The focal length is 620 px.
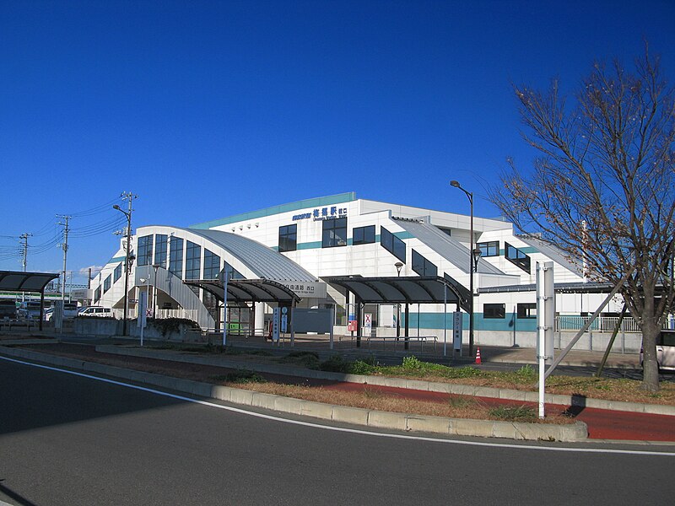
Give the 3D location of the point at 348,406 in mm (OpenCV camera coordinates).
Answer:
(204, 2742, 11070)

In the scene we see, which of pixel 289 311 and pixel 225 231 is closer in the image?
pixel 289 311

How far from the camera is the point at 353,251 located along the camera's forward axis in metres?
53.8

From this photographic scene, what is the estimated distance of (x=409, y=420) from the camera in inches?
392

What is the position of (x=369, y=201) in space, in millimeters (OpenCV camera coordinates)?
(2800, -4518, 54719)

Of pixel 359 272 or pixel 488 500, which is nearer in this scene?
pixel 488 500

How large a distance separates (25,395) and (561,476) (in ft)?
35.2

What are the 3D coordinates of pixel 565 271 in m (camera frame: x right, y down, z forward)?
(16.65, 1.38, 45.09)

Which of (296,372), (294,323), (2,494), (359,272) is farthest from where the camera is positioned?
(359,272)

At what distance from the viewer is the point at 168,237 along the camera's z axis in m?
65.3

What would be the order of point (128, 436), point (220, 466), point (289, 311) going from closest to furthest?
point (220, 466), point (128, 436), point (289, 311)

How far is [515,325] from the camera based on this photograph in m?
41.1

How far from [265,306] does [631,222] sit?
146 feet

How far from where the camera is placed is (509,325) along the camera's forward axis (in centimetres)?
4153

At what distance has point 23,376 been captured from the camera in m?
16.6

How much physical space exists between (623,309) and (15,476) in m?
15.1

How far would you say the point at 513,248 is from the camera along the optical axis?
51406 mm

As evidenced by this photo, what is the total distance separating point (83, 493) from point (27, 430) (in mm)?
3752

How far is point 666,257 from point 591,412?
5043mm

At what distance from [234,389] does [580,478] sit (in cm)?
763

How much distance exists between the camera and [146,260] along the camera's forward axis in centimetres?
6894

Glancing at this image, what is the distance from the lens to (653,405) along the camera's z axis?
482 inches

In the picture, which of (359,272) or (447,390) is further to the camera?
(359,272)
